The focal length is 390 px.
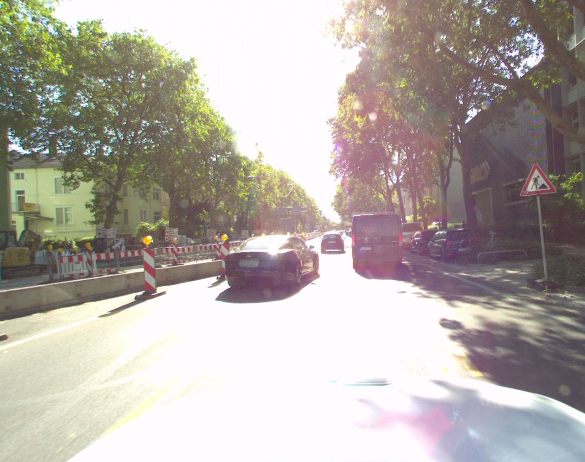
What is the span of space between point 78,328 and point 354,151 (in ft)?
106

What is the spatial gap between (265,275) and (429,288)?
13.6 feet

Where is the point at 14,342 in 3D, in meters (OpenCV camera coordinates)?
(-3.92, 1.60, 6.34)

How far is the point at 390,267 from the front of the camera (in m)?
15.3

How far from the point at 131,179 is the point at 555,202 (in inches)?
1606

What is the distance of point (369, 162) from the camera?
111 feet

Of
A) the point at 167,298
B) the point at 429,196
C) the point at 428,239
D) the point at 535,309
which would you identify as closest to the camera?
the point at 535,309

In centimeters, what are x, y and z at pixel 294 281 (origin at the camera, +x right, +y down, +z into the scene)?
(15, 133, 1037)

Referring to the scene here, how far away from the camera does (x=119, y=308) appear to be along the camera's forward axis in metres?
8.84

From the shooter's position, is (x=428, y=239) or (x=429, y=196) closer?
(x=428, y=239)

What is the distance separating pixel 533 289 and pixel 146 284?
9.42m

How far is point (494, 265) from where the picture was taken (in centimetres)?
1317

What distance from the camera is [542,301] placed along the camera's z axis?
723cm

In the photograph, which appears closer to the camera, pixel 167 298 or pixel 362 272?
pixel 167 298

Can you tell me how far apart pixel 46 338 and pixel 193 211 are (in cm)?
5861

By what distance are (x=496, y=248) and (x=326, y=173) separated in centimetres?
3901

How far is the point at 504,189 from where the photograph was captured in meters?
15.9

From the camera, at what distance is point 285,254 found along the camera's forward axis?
10.1 metres

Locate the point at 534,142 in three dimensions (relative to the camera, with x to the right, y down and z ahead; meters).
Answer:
(17.81, -6.44, 25.76)

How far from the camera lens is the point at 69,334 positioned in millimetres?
6746

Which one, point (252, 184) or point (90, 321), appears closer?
point (90, 321)

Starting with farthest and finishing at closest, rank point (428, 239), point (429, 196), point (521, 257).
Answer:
point (429, 196), point (428, 239), point (521, 257)

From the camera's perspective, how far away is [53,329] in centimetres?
719
